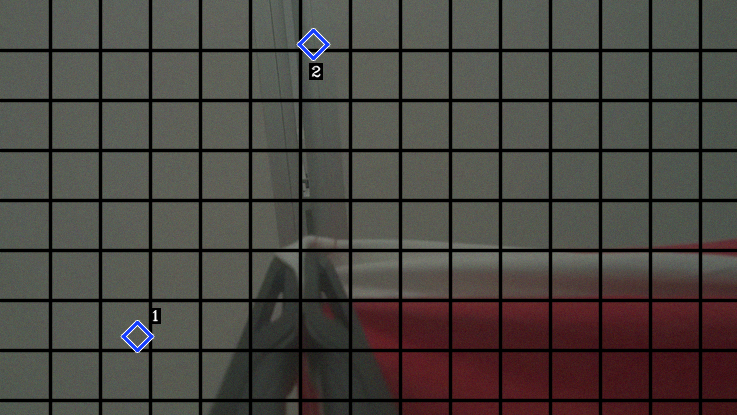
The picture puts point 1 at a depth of 428 mm.
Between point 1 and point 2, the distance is 379 mm.
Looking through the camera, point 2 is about 488 mm away.
